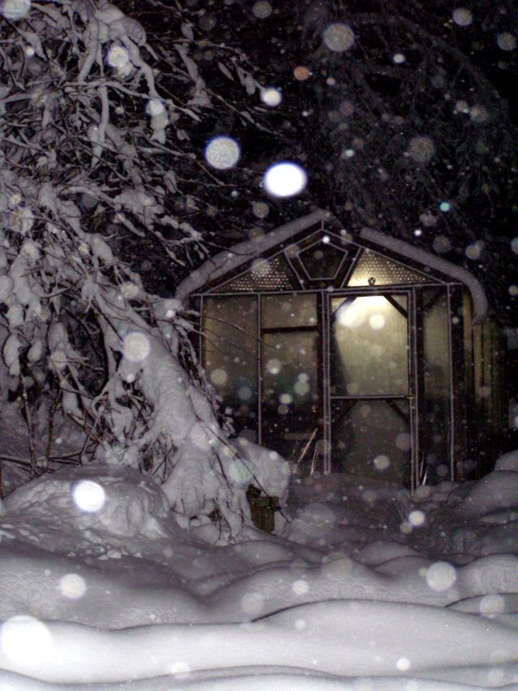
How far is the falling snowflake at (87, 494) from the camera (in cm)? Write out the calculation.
Endpoints: (72, 496), (106, 496)
Actual size ≈ 17.8 cm
Apparent size = 106 - 72 = 34 px
Focal length ≈ 710 px
Distance from the camera = focal length · actual size / apparent size = 710 · 17.8 / 34 = 371.7 cm
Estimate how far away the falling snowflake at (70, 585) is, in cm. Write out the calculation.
Endpoints: (58, 586), (86, 586)
Actual size ≈ 11.0 cm
Apparent size = 86 - 58 = 28 px
Distance from the camera = focal length · actual size / apparent size = 710 · 11.0 / 28 = 278.9 cm
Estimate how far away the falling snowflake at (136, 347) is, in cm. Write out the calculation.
Endpoints: (136, 331), (136, 363)
Actual size ≈ 19.8 cm
Apparent size = 363 - 331 = 32 px
Distance from the camera = focal length · actual size / apparent size = 710 · 19.8 / 32 = 439.3 cm
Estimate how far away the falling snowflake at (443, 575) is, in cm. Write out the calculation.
Endpoints: (425, 576), (456, 576)
Actual size ≈ 15.1 cm
Apparent size = 456 - 425 = 31 px
Distance from the camera = focal length · actual size / apparent size = 710 · 15.1 / 31 = 345.8 cm
